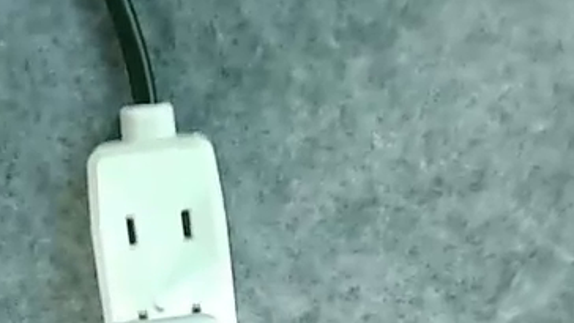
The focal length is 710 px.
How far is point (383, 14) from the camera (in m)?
0.161
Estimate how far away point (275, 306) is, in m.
0.177
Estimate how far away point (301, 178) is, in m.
0.170
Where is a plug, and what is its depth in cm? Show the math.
Position in the image: (158, 211)
Endpoints: (146, 104), (168, 317)
Size in the image = √((168 − 146)² + (317 − 104)²) = 214 px
True size ≈ 4.7 cm
Depth = focal length × true size ÷ size in the image = 710 × 4.7 ÷ 214 = 15.6 cm
